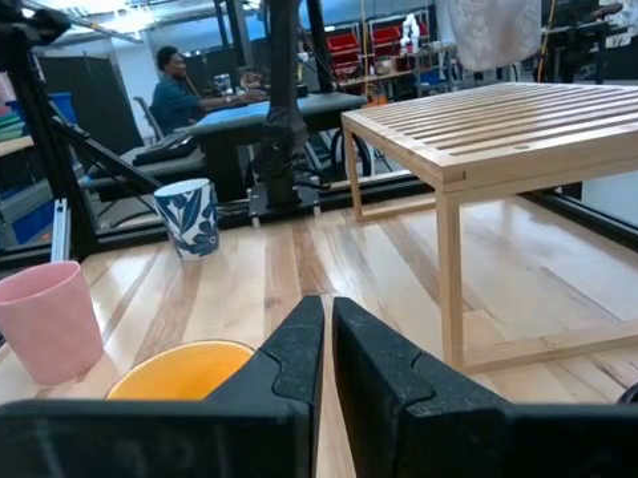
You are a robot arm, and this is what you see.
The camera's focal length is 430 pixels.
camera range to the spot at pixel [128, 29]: 3.89 meters
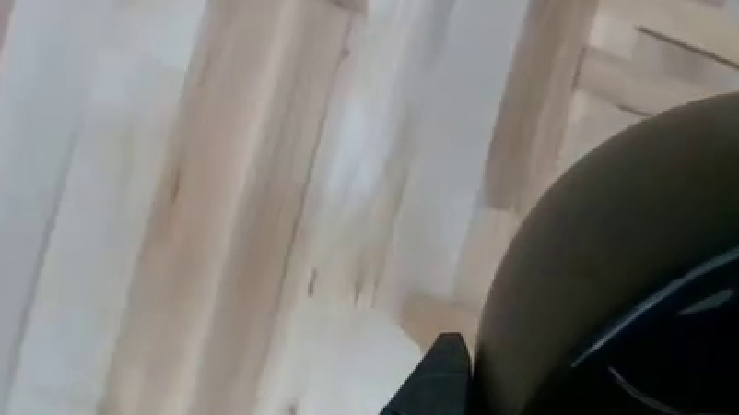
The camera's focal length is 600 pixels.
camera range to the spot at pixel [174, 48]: 0.34 meters
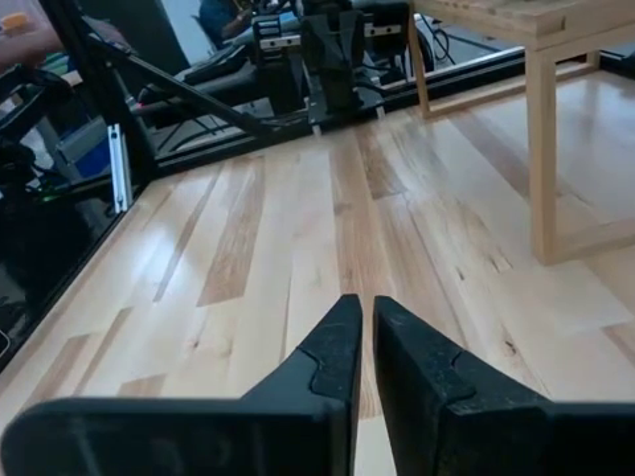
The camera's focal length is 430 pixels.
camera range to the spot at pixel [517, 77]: 0.69 meters
